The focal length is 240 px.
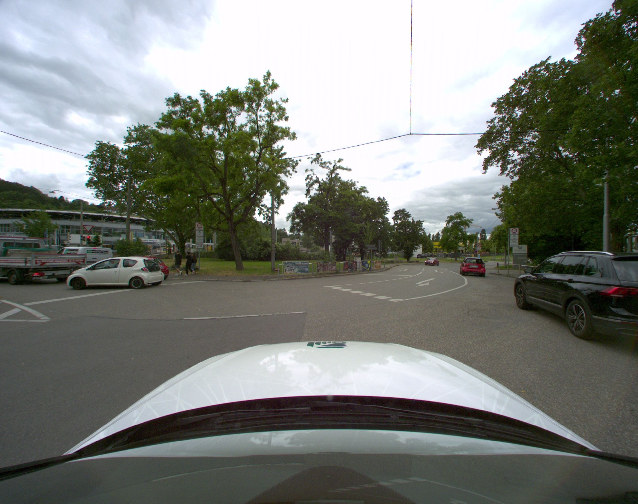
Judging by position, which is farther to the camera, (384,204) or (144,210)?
(384,204)

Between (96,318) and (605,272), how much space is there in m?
10.3

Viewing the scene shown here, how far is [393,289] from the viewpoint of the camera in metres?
10.4

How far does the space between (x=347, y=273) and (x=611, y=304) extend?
1605 centimetres

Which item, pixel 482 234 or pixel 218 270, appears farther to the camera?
pixel 482 234

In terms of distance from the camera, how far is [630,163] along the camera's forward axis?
400 inches

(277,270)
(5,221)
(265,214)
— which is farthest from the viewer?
(5,221)

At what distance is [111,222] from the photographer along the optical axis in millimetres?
79726

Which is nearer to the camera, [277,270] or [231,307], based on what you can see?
[231,307]

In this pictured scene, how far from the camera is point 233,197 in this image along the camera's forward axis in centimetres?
1741

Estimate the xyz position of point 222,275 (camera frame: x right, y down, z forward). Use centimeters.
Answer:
(-743, 184, 1754)

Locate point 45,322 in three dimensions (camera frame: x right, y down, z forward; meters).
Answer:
(-6.27, 1.61, 5.39)

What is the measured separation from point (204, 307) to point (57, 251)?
1361 cm

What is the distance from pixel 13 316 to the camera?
589cm

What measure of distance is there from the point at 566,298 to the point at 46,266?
19652mm

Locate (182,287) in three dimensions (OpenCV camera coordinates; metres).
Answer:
(-6.59, 1.72, 11.19)

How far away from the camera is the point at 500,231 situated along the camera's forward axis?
32.8 meters

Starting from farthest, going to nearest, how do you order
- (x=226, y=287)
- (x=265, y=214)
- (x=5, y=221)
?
1. (x=5, y=221)
2. (x=265, y=214)
3. (x=226, y=287)

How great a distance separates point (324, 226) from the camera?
2480 centimetres

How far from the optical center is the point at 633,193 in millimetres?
11591

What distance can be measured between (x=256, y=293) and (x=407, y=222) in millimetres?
49518

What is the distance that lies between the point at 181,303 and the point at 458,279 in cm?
1486

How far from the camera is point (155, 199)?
29233 millimetres
